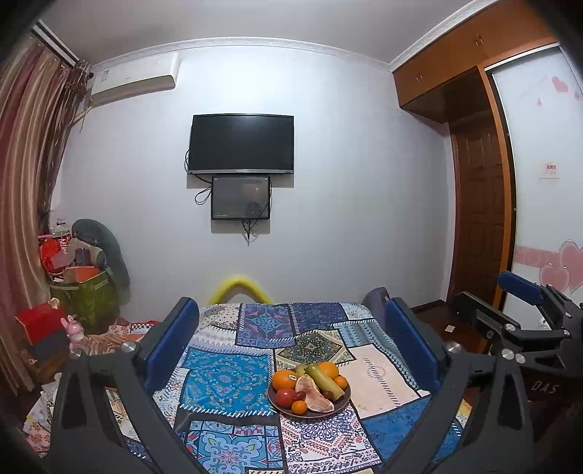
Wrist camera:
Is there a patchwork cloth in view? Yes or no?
yes

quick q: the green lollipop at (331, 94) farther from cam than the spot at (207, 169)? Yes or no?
can't see any green lollipop

